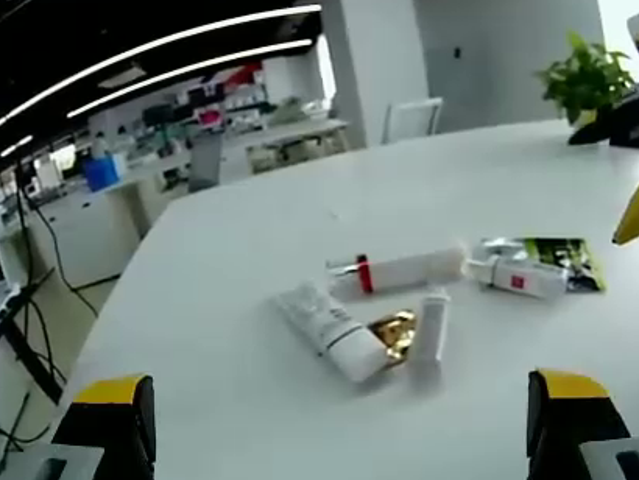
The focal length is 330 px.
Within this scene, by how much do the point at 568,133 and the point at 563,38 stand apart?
1.491 m

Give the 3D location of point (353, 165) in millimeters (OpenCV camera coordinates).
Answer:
(99, -220, 962)

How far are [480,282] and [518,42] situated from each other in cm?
276.0

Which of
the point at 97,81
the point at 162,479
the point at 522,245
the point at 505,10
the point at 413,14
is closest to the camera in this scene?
the point at 162,479

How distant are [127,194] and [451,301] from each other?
2.808 meters

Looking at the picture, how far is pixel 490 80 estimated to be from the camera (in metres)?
2.436

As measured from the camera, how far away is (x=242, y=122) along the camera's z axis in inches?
182.69

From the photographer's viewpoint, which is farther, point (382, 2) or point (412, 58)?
point (412, 58)

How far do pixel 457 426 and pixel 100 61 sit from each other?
17.805ft

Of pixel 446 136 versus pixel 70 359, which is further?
pixel 70 359

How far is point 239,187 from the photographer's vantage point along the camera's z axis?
1004 millimetres

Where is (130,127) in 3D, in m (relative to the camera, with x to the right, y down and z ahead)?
(-3.220, -1.893, 4.694)

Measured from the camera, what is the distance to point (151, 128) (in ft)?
14.830

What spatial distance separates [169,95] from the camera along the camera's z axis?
4.673 meters

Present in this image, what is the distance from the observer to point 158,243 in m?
0.686

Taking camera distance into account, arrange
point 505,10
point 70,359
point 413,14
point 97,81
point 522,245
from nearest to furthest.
point 522,245 < point 70,359 < point 505,10 < point 413,14 < point 97,81

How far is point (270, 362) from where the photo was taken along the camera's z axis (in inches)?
11.97

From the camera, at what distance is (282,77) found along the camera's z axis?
493.0 centimetres

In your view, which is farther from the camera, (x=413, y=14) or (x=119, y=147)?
(x=119, y=147)

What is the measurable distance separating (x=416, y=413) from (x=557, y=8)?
283.0cm

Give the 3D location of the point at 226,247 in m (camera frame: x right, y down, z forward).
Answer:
(-0.169, 0.013, 0.586)

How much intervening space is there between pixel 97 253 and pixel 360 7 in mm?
2928

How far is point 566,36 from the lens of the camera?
5.140ft
